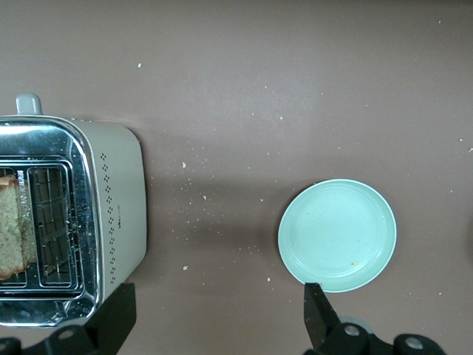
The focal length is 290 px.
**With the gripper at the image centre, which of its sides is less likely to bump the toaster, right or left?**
right

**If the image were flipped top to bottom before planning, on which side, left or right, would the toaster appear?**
left

